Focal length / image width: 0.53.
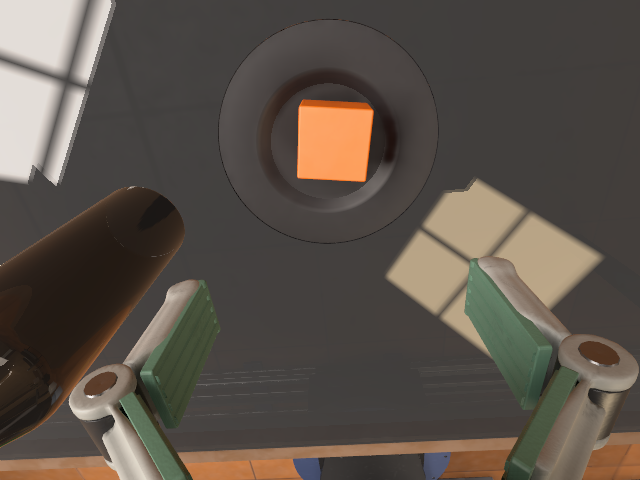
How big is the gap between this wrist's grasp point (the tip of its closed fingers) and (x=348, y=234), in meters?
0.249

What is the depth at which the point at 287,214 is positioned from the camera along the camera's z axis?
37.2 centimetres

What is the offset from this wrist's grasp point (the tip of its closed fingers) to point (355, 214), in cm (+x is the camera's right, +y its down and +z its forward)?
(3.1, -4.8, 23.6)

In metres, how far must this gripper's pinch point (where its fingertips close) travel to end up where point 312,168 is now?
0.185

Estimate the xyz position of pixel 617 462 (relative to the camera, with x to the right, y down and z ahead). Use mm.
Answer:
(1150, 860, 1356)

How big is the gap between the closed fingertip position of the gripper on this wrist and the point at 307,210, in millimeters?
242

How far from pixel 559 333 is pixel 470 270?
38 mm

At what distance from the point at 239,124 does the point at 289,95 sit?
5.4cm

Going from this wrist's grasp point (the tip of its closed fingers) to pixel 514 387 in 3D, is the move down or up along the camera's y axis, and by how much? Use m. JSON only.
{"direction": "down", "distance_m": 0.021}

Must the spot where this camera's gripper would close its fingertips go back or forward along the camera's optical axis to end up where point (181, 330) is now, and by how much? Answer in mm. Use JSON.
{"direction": "back", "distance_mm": 25}

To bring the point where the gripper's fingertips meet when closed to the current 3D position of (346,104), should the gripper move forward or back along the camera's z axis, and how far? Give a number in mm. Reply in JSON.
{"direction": "forward", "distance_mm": 163}

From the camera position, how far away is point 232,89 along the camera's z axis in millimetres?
315

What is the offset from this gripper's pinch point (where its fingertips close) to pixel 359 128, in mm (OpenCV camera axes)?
(25, -111, 149)

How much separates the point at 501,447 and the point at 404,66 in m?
0.613

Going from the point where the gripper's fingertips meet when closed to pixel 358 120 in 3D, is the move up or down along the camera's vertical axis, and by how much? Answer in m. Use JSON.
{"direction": "up", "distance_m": 0.117}

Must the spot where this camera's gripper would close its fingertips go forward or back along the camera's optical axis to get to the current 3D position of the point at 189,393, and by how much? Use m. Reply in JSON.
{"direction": "back", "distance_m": 0.023}

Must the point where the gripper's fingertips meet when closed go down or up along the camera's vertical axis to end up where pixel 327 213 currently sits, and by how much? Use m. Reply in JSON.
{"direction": "up", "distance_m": 0.049}

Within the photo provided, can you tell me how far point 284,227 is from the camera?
37.9 cm

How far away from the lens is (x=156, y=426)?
0.081 metres

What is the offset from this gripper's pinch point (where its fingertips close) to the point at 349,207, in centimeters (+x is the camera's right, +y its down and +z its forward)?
(2.4, -5.5, 23.4)
